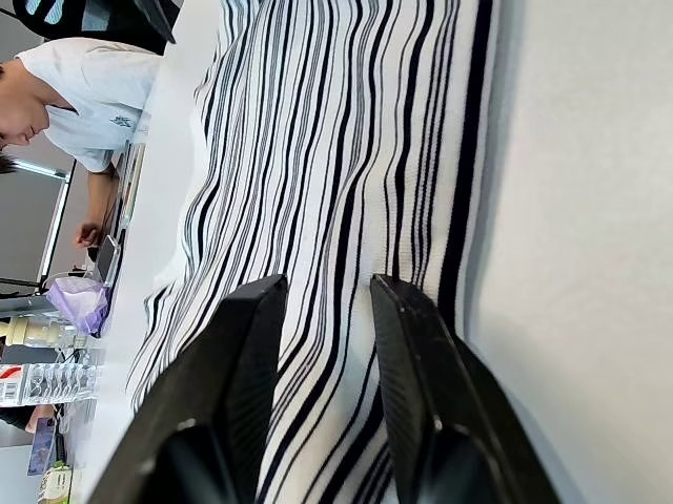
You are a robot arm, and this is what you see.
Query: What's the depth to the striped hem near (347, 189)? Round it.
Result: 12cm
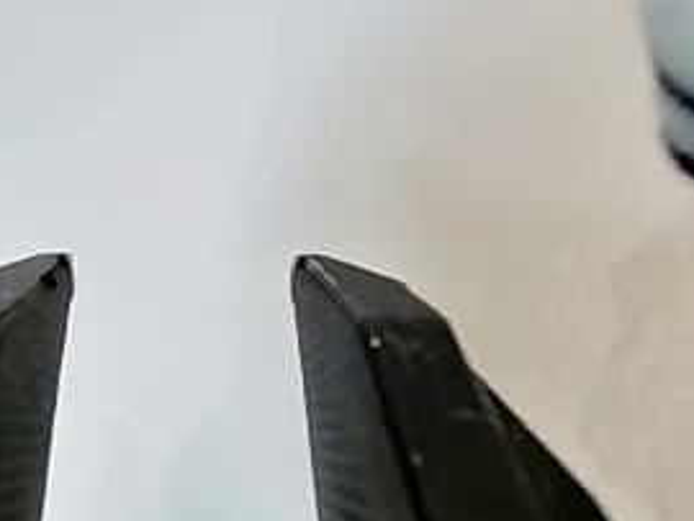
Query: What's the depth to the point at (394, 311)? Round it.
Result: 8cm
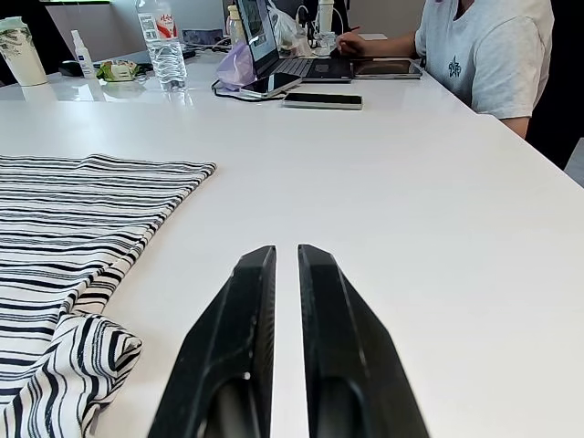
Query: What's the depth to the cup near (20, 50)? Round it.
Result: 74cm
